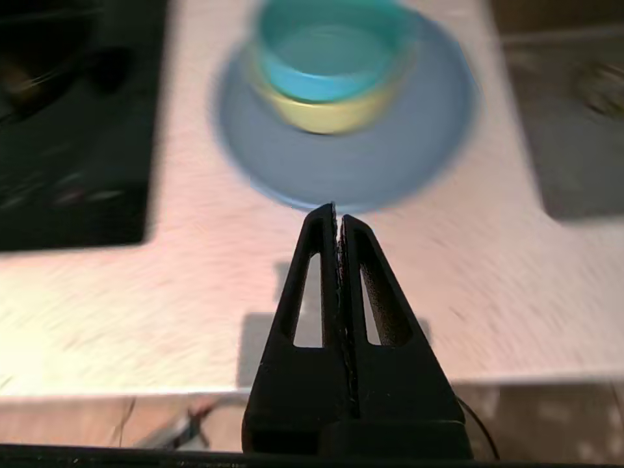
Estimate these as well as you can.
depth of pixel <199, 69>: 36.4 cm.
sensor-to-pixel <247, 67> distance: 33.7 cm.
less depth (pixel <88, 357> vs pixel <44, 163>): Pixel <88, 357>.
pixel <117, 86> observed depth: 35.8 cm.
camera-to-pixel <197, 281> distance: 28.9 cm.
